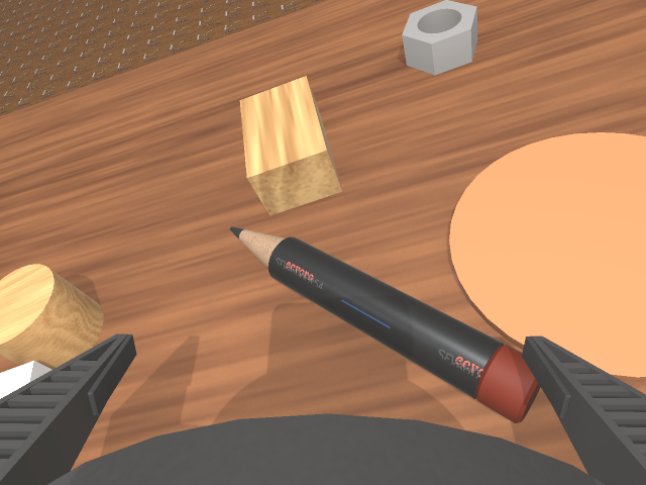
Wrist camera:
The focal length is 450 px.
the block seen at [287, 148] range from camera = 18 centimeters
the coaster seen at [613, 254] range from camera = 14 centimeters
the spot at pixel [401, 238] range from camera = 17 centimeters
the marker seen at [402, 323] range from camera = 13 centimeters
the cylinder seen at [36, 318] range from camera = 16 centimeters
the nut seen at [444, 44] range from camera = 21 centimeters
